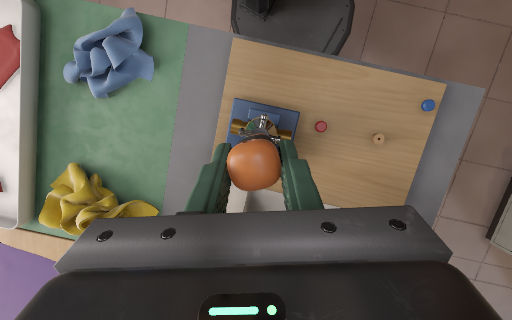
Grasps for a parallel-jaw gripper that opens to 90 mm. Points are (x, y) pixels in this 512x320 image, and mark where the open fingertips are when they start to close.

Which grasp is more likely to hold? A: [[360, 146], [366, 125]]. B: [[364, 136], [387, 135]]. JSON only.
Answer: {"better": "B", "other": "misses"}

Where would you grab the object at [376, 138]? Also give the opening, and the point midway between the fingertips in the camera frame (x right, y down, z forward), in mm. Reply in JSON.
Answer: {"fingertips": [[372, 149], [378, 128]], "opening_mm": 45, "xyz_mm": [252, -45, 472]}

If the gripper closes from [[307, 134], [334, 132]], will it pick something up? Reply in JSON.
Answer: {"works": false, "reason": "slips"}

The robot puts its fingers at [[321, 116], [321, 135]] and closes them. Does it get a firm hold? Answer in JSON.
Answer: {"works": true}

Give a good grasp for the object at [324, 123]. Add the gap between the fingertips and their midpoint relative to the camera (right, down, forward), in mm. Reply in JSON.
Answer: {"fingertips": [[315, 116], [326, 135]], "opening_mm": 47, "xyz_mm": [136, -71, 473]}

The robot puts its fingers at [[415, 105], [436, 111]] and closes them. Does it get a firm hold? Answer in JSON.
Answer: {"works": true}

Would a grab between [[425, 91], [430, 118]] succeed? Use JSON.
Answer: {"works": true}

